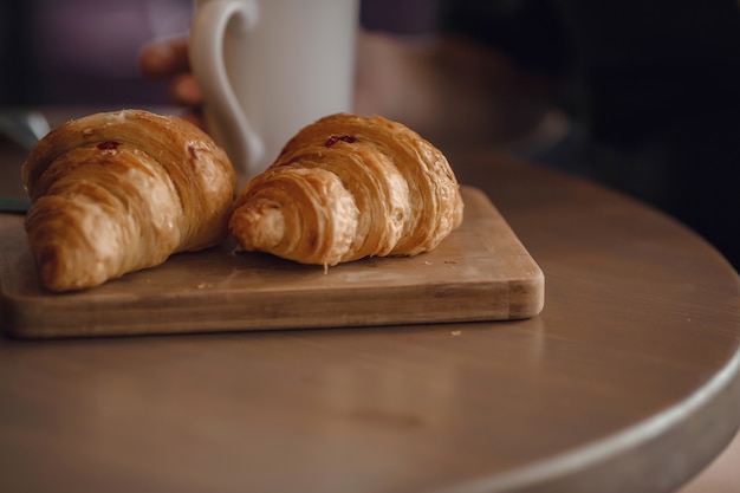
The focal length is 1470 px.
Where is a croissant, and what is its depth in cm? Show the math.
Location: (350, 194)
Edges: (234, 211), (456, 180)
Apparent size = √((456 - 234)² + (211 - 180)²) = 224 px
Real size ≈ 11.5 cm
Depth = focal length × real size / apparent size = 1470 × 11.5 / 224 = 75.5 cm
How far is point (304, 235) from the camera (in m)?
0.737
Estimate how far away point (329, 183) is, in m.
0.745
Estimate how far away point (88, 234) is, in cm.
71.0
